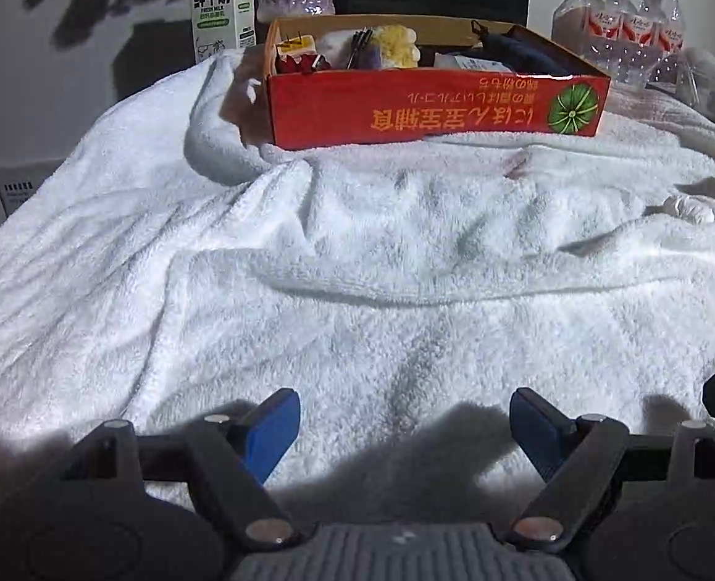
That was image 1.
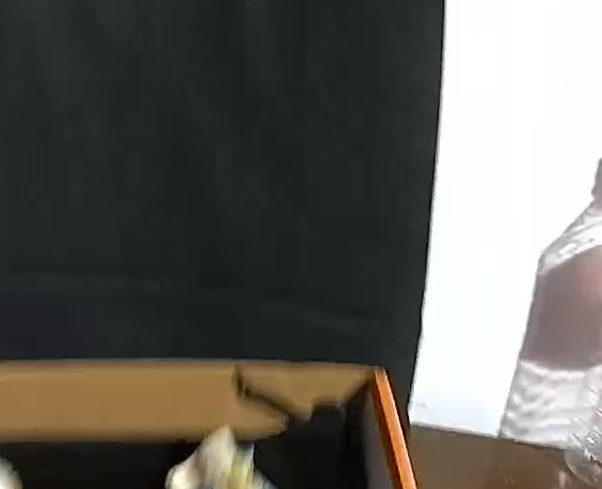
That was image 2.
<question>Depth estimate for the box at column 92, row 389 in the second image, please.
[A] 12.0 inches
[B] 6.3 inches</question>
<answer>A</answer>
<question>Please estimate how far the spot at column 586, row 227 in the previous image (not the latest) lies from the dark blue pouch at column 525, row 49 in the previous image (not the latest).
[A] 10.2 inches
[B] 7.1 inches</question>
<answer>A</answer>
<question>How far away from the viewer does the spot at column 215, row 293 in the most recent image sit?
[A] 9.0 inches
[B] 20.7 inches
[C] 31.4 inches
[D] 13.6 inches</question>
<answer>D</answer>
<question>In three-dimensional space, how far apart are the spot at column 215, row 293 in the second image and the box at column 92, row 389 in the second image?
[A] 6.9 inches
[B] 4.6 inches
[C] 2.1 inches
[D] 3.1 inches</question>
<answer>D</answer>
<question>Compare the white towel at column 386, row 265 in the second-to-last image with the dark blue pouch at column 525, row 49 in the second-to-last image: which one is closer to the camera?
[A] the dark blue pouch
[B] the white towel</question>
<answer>B</answer>
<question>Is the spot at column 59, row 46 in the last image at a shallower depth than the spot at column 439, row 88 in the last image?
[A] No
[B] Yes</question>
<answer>A</answer>
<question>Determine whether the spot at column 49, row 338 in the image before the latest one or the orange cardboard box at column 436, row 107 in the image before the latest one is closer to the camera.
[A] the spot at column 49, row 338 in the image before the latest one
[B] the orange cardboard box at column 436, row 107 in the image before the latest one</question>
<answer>A</answer>
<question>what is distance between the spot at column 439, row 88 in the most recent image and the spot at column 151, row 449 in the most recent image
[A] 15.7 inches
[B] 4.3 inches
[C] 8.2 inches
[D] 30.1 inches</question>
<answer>C</answer>
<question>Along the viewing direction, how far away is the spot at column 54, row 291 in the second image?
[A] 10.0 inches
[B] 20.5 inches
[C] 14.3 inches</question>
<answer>C</answer>
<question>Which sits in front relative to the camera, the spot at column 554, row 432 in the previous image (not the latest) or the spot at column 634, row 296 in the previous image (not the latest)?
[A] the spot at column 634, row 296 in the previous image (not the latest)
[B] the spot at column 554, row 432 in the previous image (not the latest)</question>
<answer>B</answer>
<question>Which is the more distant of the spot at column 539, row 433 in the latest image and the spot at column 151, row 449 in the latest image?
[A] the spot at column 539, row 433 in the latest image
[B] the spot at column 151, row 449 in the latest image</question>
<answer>A</answer>
